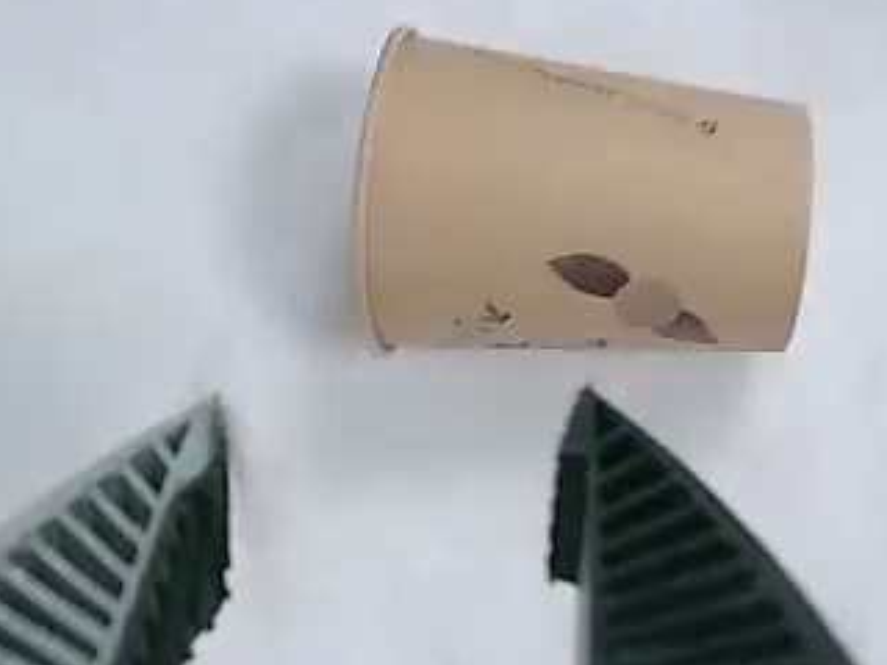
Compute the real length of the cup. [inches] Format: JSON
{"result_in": 3.2}

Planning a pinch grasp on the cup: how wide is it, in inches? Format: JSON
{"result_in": 2.1}

